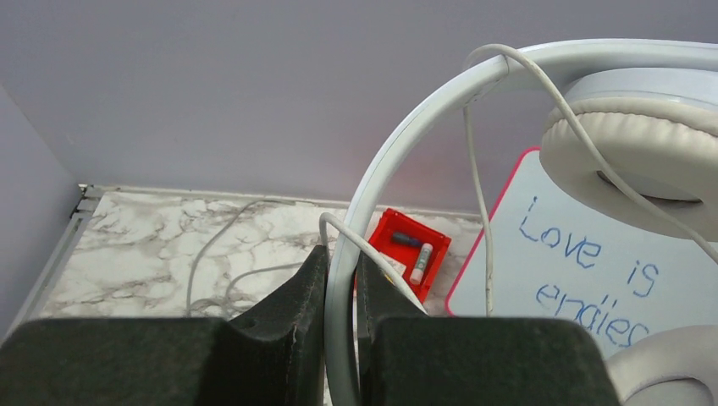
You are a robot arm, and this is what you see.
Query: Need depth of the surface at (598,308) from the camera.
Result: 0.541 m
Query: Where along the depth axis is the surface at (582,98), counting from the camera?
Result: 0.127 m
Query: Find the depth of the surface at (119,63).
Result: 0.493 m
